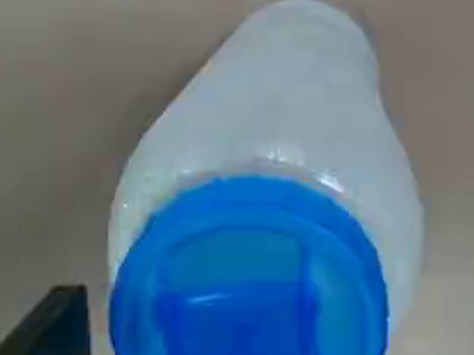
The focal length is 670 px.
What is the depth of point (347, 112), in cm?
20.5
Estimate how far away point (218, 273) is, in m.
0.13
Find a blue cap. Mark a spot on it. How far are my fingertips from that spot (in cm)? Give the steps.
Where the fingertips would meet: pixel (288, 299), depth: about 15.6 cm
Blue cap: pixel (249, 330), depth: about 13.0 cm
Ahead = object depth - fingertip depth = 13.0 - 15.6 = -2.6 cm
Right of the fingertips: about -0.6 cm
Down from the fingertips: about -0.2 cm
Straight-line distance = sqrt(ahead^2 + right^2 + down^2) = sqrt((-2.6)^2 + (-0.6)^2 + (-0.2)^2) = 2.7 cm
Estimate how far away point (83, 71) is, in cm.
37.9
